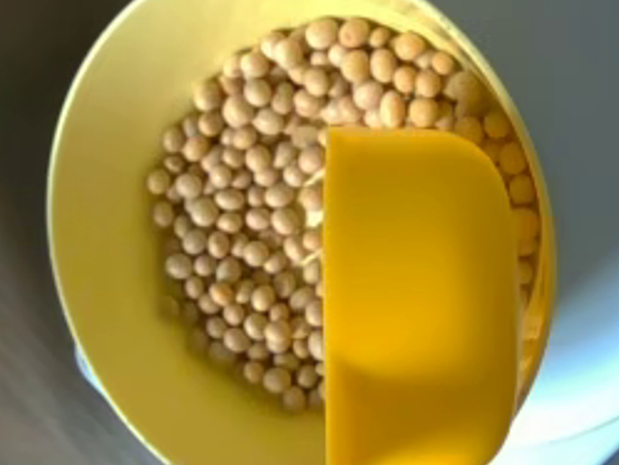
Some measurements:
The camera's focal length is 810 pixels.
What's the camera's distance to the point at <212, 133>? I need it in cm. It's 19.1 cm away.
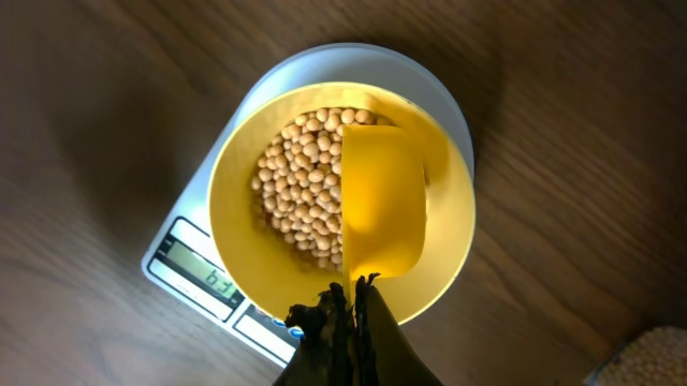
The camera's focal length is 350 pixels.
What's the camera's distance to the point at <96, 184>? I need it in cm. It's 24.4 cm away.
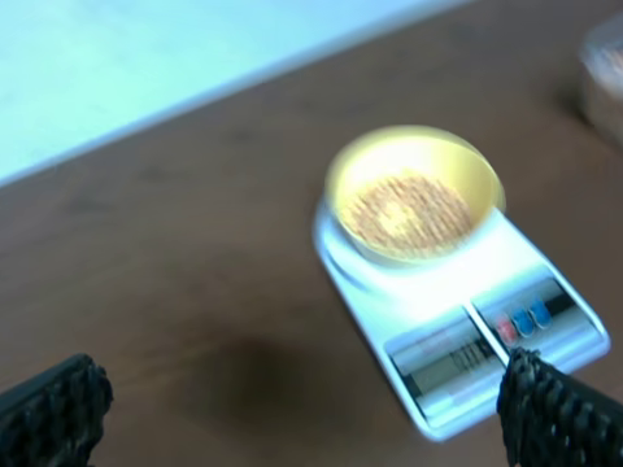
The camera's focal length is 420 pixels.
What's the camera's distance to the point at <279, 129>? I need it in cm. It's 49.0 cm away.
